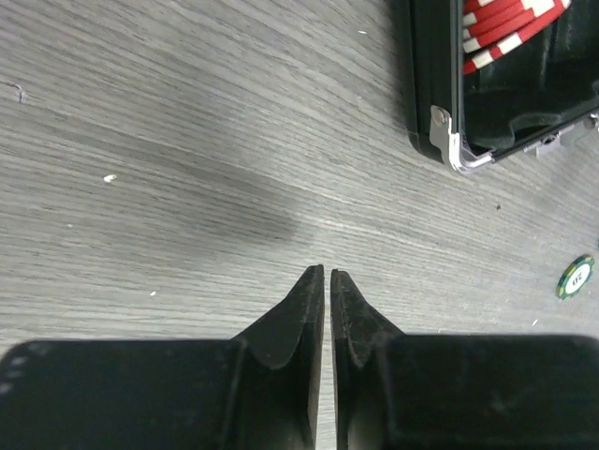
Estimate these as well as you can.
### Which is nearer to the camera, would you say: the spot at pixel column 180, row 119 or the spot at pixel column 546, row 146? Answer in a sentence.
The spot at pixel column 180, row 119 is in front.

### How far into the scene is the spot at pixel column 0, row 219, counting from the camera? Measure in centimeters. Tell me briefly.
About 11.8 cm from the camera.

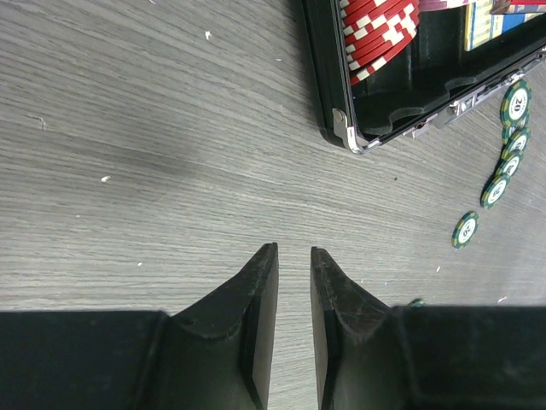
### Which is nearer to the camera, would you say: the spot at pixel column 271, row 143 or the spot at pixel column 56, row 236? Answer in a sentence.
The spot at pixel column 56, row 236 is in front.

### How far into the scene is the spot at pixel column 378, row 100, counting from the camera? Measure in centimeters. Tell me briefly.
About 18.9 cm from the camera.

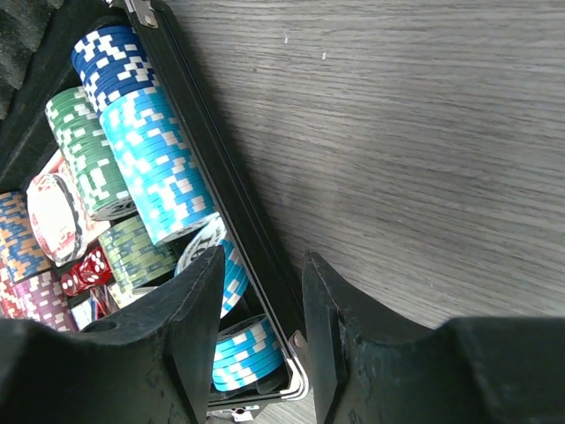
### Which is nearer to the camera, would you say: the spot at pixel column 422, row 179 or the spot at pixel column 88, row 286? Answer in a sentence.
The spot at pixel column 422, row 179 is in front.

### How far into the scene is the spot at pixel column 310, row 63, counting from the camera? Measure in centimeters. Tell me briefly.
About 16.7 cm from the camera.

